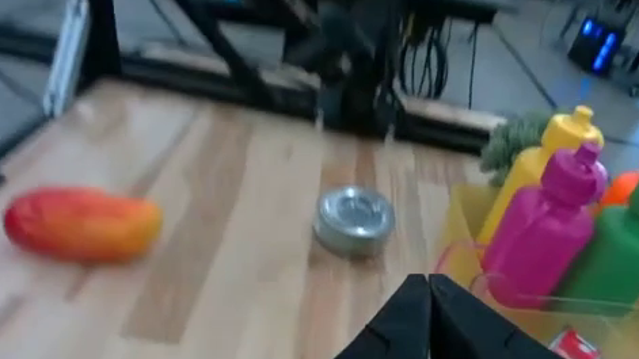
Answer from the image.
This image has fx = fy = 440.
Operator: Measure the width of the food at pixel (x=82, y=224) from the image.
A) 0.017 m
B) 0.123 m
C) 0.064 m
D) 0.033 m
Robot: C) 0.064 m
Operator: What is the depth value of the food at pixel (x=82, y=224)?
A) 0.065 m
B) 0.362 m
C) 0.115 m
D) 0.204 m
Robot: B) 0.362 m
